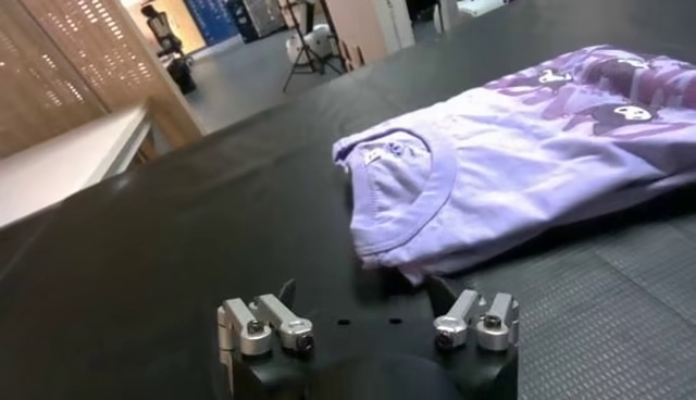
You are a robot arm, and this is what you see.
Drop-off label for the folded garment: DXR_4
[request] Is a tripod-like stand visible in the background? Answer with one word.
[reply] Yes
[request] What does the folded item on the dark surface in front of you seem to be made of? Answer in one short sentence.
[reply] It seems to be made of soft fabric.
[request] Distance of the shirt at [511, 164] from the lens? Reply in plain English.
[reply] 23.3 cm.
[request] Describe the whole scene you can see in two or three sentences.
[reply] A light purple shirt with a darker printed design lies folded on a large dark surface, with its neckline facing left. My gripper's silver and black fingers show at the bottom edge. Behind the surface is a tilted view of a room with a wooden panel, a pale tabletop, a chair and a black stand.
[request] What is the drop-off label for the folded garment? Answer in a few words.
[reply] DXR_4
